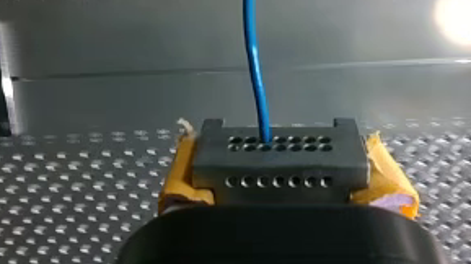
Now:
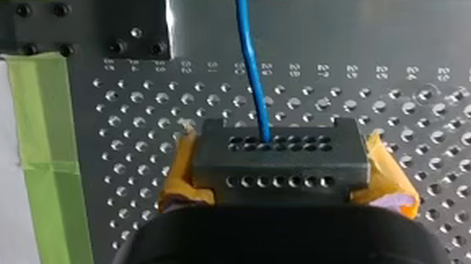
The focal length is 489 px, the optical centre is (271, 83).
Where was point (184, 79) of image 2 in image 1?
[28, 150]
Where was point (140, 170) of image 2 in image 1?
out of view
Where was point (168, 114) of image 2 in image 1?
[15, 182]
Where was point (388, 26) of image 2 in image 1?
[186, 98]
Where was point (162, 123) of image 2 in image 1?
[12, 189]
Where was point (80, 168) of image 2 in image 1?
out of view
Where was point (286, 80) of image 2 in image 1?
[112, 145]
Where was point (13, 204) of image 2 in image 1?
out of view
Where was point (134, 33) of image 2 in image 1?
out of view
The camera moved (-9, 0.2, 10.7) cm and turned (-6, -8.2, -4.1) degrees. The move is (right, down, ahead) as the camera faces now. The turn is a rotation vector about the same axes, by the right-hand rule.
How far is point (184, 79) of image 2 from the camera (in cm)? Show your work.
Match in image 1: (28, 150)
Lens distortion: small
Without the rotation = (28, 150) rotated by (6, 8.2, 4.1) degrees = (109, 82)
Disparity in x = 109 - 184 = -75 px
Pixels from centre = 109 - 271 = -162 px
Depth = (focal length * move right - pixels from centre * move ahead) / disparity = (489 * (-9) - (-162) * 10.7) / (-75) = (-4401 - (-1733.4)) / (-75) = -2667.6 / (-75) = 35.6 cm
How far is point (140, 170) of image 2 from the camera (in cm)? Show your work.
Match in image 1: out of view, so can't triangulate
Depth by eye ≈ 39.0 cm
